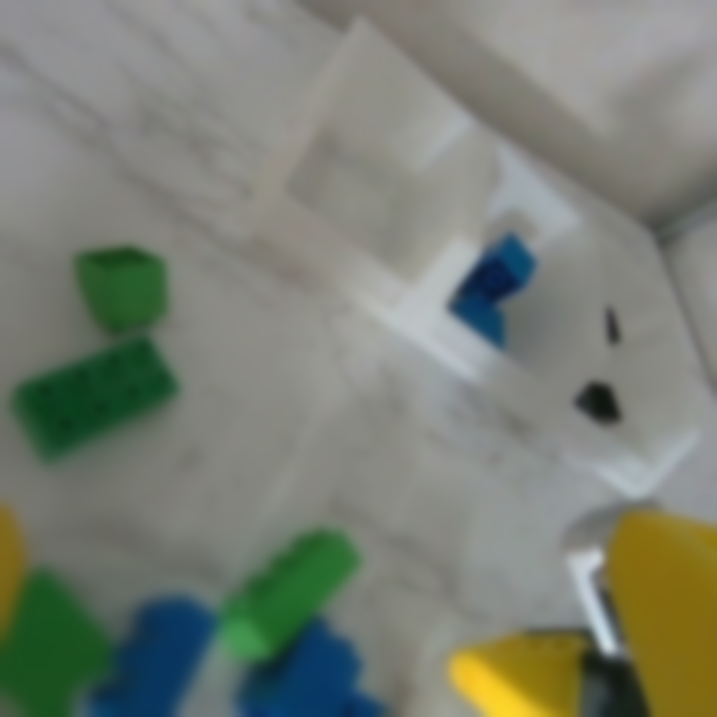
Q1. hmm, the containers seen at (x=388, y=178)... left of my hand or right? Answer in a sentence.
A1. Compared with the jaws, the containers seen at (x=388, y=178) is off to the right.

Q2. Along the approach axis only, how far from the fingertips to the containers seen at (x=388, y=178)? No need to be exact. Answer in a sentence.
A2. Along the gripper's pointing direction, the containers seen at (x=388, y=178) lies ahead of the fingertips by 41 centimeters.

